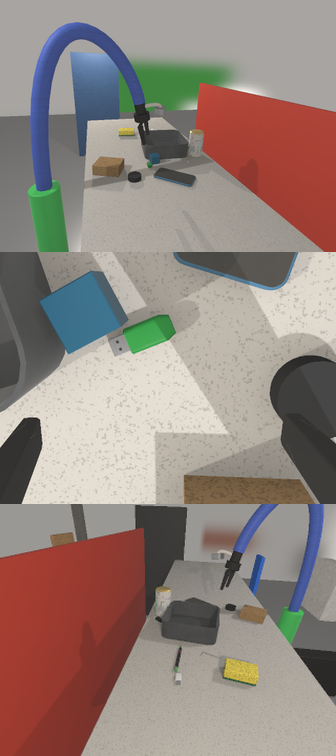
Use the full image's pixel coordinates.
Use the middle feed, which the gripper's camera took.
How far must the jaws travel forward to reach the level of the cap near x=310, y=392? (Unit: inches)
3.6
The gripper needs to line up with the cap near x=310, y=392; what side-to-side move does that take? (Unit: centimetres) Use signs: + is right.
+9.9
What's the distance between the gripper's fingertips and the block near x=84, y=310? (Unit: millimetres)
105
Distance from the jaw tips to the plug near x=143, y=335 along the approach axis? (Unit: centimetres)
11.6
